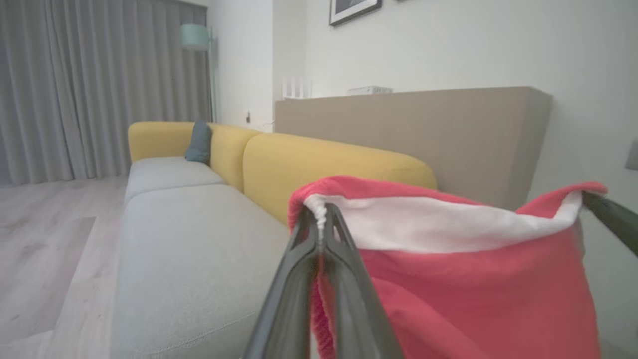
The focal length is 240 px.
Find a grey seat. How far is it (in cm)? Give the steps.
Position in the image: (158, 172)
Edge pixels: (128, 181), (208, 166)
Apparent size = √((208 - 128)² + (181 - 166)²) = 81 px
Real size ≈ 56.9 cm
Distance = focal length × real size / apparent size = 240 × 56.9 / 81 = 168.6 cm
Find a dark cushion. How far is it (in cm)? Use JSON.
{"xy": [198, 151], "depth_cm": 217.1}
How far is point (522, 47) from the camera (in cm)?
82.2
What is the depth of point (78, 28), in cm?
242.1
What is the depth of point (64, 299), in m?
0.965
